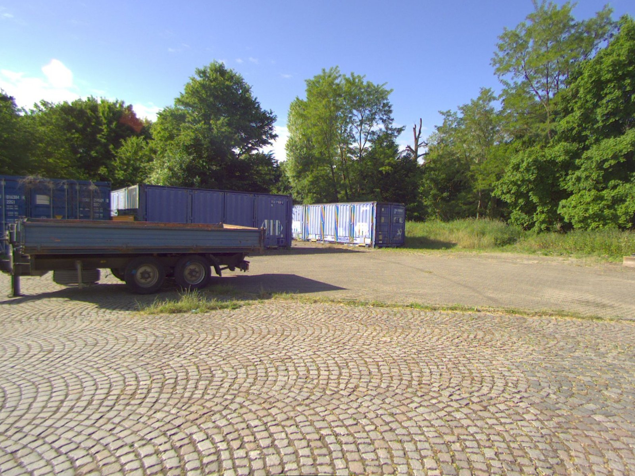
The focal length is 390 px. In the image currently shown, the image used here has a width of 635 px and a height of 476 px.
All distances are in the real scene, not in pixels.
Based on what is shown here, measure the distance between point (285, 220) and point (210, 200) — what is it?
153 inches

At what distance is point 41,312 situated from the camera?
20.0 ft

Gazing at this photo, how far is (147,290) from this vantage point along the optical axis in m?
7.90

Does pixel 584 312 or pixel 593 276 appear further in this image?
pixel 593 276

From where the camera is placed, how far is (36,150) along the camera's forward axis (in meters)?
33.1

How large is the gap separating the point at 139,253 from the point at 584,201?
27231 mm

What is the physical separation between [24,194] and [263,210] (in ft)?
29.9

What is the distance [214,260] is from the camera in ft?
28.7

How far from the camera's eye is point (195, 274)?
8566 mm

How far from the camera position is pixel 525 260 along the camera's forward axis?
15539 mm

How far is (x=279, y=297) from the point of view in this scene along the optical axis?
306 inches

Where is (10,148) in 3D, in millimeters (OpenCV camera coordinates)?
(-24453, -6872, 30763)

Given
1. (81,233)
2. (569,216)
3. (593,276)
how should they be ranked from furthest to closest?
(569,216)
(593,276)
(81,233)

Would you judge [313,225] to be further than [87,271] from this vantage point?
Yes

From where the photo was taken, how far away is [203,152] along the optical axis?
2977cm

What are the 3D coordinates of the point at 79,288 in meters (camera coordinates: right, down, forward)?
(-4.81, 0.99, 7.80)

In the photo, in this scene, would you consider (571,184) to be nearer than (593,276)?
No

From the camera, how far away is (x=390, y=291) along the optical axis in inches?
342

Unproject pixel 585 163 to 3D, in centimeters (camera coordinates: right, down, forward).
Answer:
(1785, -478, 2633)

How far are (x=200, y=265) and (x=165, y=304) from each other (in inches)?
83.0

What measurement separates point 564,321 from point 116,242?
7.95 metres

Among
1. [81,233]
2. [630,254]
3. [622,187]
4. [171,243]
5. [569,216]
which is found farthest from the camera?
[569,216]

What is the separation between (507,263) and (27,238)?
14.5m
